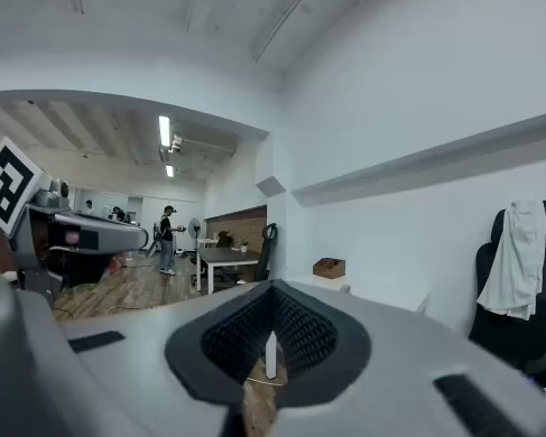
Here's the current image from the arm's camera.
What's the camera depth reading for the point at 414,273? approx. 0.82 m
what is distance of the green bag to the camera no green bag visible
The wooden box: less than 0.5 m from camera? no
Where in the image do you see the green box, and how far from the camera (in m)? green box not found
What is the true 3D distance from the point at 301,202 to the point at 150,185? approx. 5.91 m
